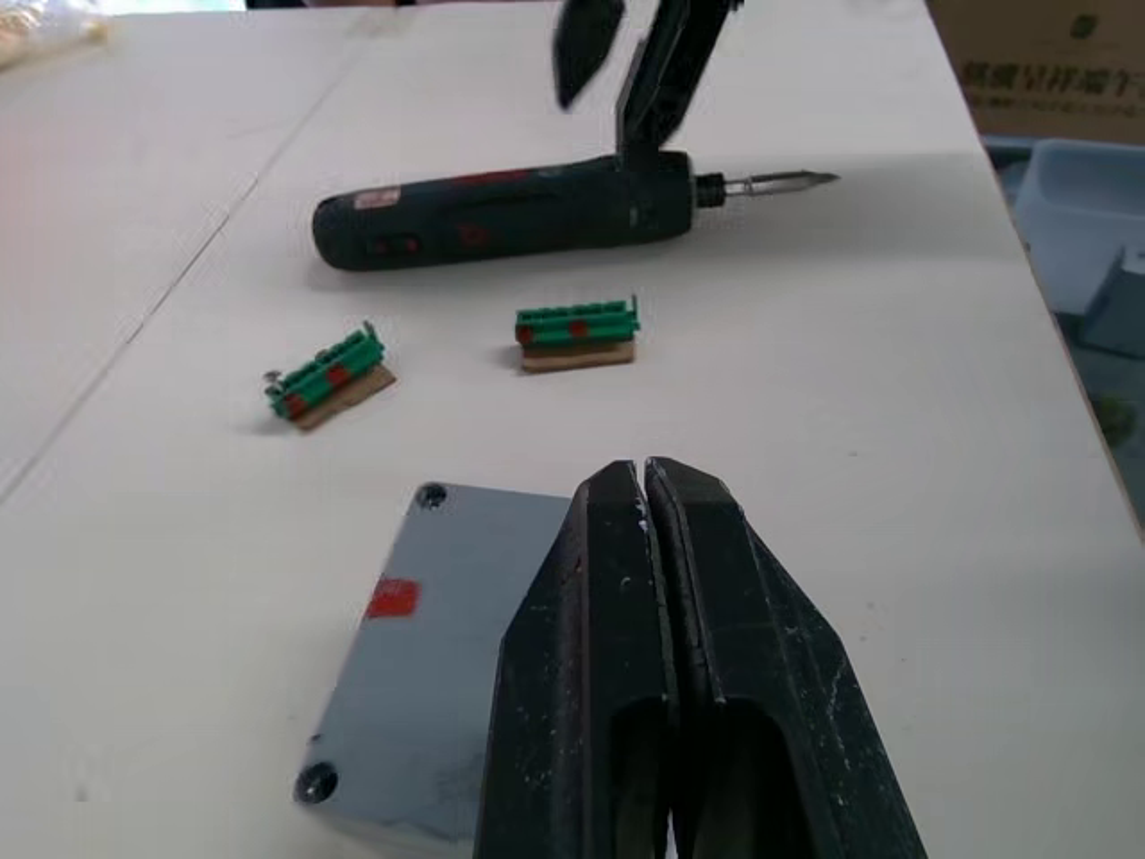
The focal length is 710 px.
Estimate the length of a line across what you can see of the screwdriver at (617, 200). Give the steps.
Actual span ≈ 24.9 cm
Edges: (313, 232), (836, 177)
Span in pixels = √((836 - 313)² + (232 - 177)²) = 526 px
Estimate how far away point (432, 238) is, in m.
0.305
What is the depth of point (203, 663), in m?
0.205
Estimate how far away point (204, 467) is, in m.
0.256
